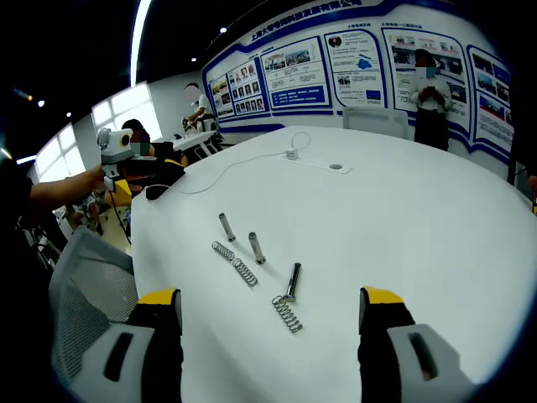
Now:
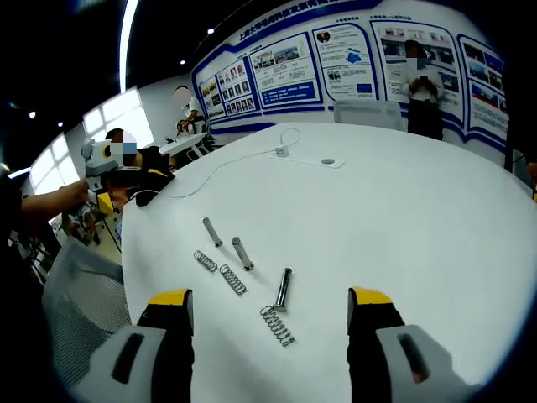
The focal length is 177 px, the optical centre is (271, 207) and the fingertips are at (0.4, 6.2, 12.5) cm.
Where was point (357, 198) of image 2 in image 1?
[362, 203]
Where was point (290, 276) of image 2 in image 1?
[299, 270]
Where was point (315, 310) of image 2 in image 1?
[322, 301]
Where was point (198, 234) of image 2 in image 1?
[208, 230]
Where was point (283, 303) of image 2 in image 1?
[293, 294]
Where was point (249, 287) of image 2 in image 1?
[261, 279]
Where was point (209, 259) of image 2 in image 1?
[229, 250]
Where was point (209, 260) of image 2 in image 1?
[229, 252]
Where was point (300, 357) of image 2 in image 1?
[308, 342]
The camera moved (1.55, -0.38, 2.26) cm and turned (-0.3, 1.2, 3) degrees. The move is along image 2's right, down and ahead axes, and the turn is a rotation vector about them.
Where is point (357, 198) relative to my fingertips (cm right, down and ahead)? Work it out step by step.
In image 1: (362, 203)
Lens distortion: small
With the camera's turn undone = (362, 203) rotated by (0.3, -1.2, -3) degrees = (357, 198)
Parallax in x = 357 − 357 = 0 px, too small to triangulate
Depth by eye ≈ 32.3 cm
Right of the camera ≈ 17.0 cm
Down from the camera ≈ -1.8 cm
From the fingertips = (right, down, depth) − fingertips = (17.0, -1.8, 32.3) − (0.4, 6.2, 12.5) = (16.6, -8.0, 19.8) cm
Would closing now pinch that exact spot? no
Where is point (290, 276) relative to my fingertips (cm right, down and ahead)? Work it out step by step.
In image 1: (299, 270)
Lens distortion: small
With the camera's turn undone = (299, 270) rotated by (0.3, -1.2, -3) degrees = (298, 267)
Parallax in y = 267 − 276 = -9 px, too small to triangulate
Depth by eye ≈ 22.1 cm
Right of the camera ≈ 2.5 cm
Down from the camera ≈ 9.0 cm
From the fingertips = (right, down, depth) − fingertips = (2.5, 9.0, 22.1) − (0.4, 6.2, 12.5) = (2.1, 2.8, 9.6) cm
Would closing now pinch that exact spot? no
